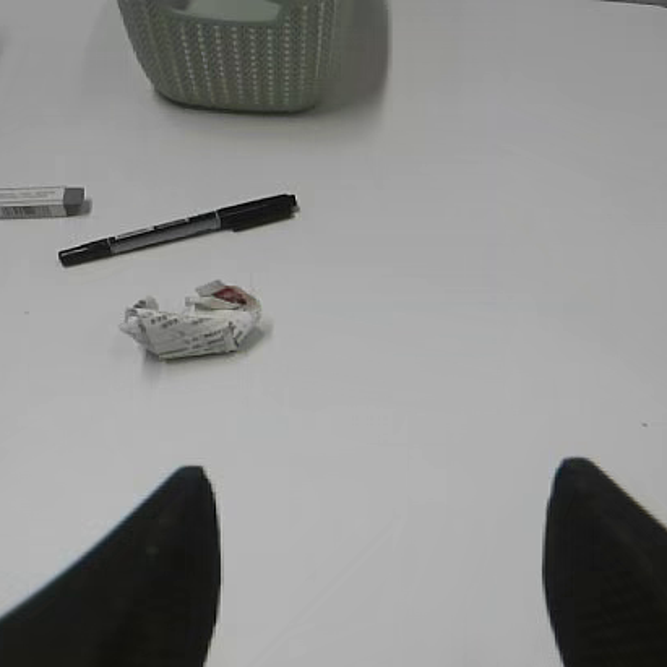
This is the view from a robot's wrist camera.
the waste paper at (195, 325) depth along approach from the jaw tips - 27.3 centimetres
the waste paper at (195, 325) lateral offset from jaws - 9.1 centimetres to the left
